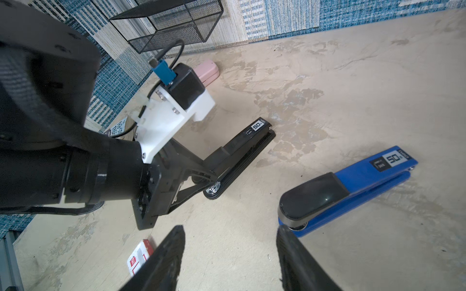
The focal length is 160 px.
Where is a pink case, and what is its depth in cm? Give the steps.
Position in the image: (207, 72)
Edges: (201, 63), (213, 80)
Size in pixels = sqrt((213 - 201)^2 + (80 - 63)^2) = 21 px
Physical size: about 6.0 cm
Distance from the camera = focal length * physical size / size in pixels = 160 * 6.0 / 21 = 45.7 cm
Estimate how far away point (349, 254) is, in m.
0.172
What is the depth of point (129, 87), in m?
0.672
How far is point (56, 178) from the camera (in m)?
0.115
